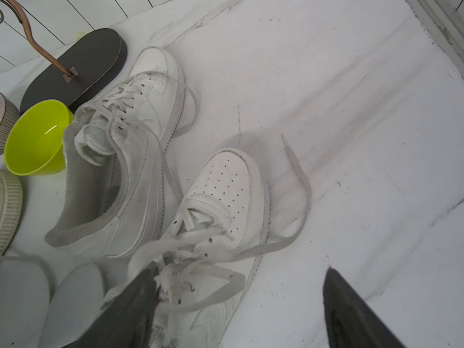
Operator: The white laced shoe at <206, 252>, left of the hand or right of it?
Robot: left
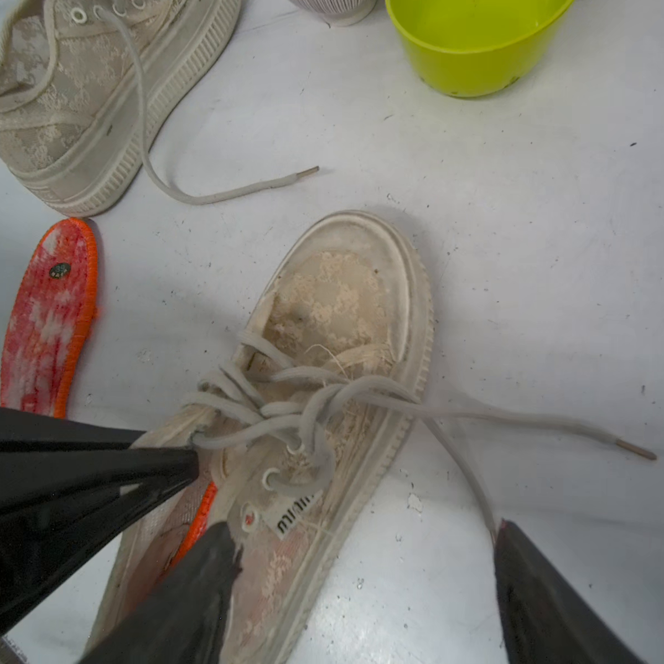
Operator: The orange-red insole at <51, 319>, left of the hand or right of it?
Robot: left
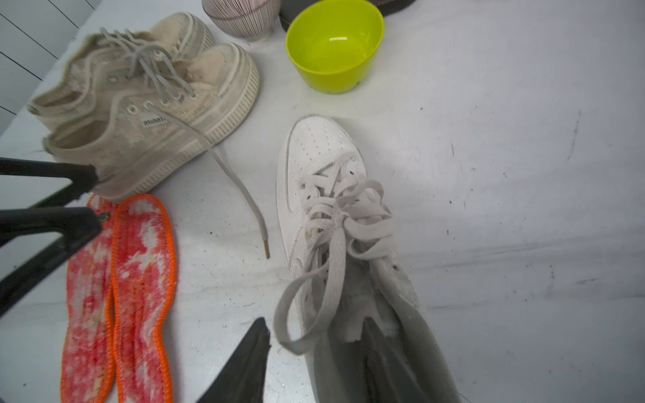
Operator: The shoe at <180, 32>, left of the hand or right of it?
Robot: left
